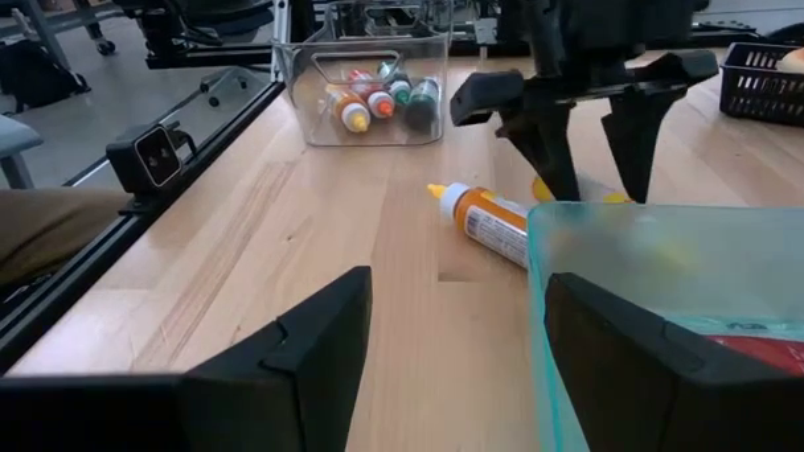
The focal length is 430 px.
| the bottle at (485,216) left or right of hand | right |
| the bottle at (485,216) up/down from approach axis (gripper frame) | 4.9 cm down |
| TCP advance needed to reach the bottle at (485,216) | 17.4 cm |
